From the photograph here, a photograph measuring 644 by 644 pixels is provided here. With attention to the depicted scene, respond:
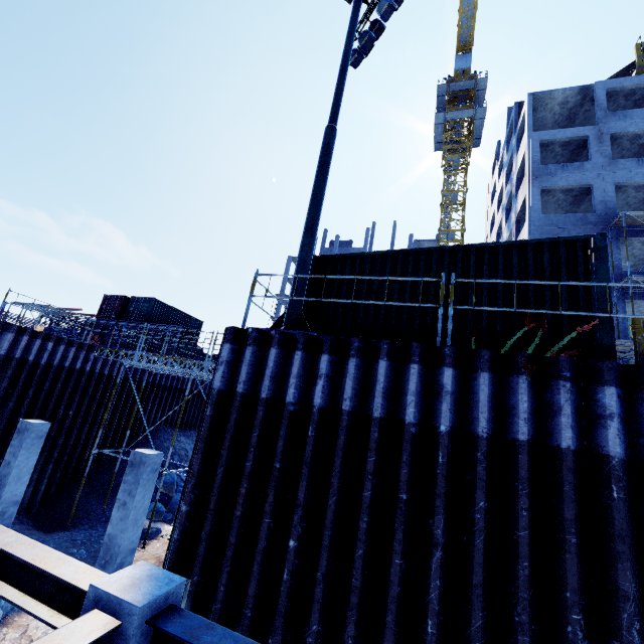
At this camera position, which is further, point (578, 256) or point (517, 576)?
point (578, 256)

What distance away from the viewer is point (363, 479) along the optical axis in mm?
4809

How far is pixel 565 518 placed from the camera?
157 inches

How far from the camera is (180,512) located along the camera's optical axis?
18.0 ft

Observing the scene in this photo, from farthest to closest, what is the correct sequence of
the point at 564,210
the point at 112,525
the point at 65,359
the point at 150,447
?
the point at 564,210 → the point at 150,447 → the point at 65,359 → the point at 112,525

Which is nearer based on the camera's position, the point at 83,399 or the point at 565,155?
the point at 83,399

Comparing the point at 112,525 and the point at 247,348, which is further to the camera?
the point at 112,525

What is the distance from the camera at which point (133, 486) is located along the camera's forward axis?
28.7ft

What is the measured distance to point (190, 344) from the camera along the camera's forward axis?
27.6 meters

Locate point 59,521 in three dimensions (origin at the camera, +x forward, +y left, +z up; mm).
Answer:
(14258, 11607, -8844)

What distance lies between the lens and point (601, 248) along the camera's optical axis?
576cm

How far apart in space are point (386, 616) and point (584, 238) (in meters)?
6.91

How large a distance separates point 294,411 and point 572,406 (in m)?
4.03

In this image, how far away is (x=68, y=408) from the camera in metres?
15.2

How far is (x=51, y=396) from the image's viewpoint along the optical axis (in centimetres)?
1443

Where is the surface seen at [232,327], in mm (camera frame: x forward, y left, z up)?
(6332, 1751, -109)

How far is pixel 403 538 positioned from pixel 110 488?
1597 cm

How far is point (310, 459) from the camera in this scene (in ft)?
16.8

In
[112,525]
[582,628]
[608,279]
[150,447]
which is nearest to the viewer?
[582,628]

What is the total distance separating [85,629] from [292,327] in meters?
4.98

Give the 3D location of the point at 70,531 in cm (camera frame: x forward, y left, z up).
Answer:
(1330, 1037, -866)

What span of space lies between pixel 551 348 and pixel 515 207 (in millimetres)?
25065

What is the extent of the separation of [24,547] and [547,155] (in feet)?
108
